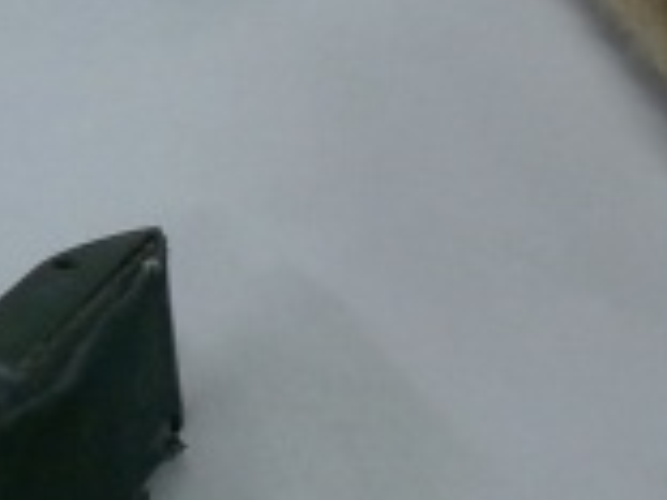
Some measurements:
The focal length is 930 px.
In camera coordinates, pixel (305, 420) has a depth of 10 cm.
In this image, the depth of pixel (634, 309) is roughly 10 cm.
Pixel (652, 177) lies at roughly 11 cm from the camera.
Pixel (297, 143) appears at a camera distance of 12 cm.
